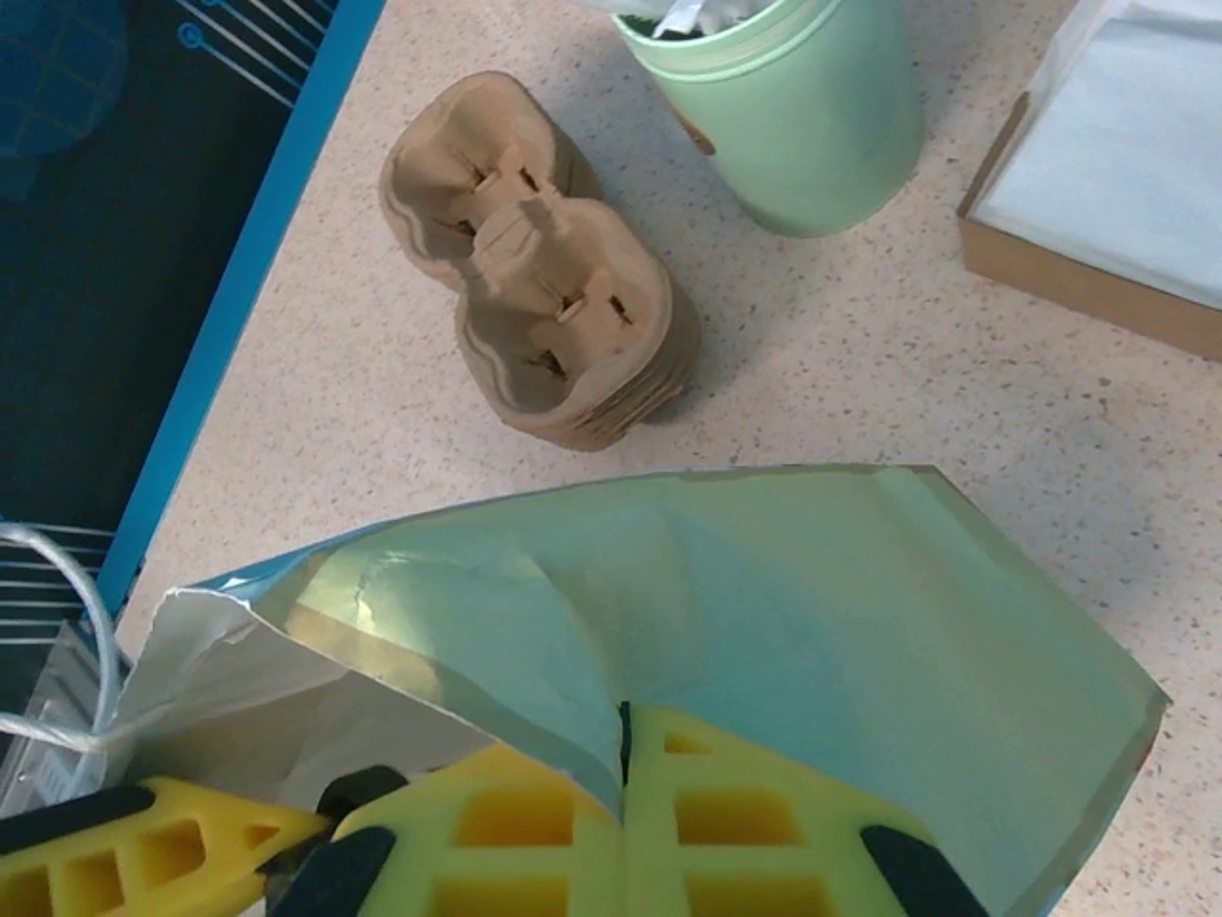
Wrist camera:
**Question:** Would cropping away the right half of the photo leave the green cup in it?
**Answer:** no

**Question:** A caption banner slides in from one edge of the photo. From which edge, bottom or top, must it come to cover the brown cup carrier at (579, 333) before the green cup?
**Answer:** bottom

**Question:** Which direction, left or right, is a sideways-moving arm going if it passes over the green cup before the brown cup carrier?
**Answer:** left

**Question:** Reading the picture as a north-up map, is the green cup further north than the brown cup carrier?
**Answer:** yes

